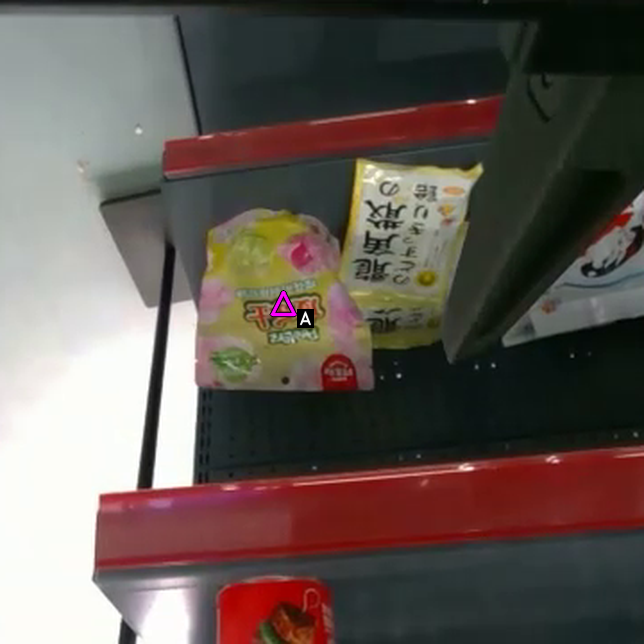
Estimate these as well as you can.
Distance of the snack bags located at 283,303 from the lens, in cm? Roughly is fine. 59 centimetres
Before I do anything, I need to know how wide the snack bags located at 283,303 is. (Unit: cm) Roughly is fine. 15 centimetres
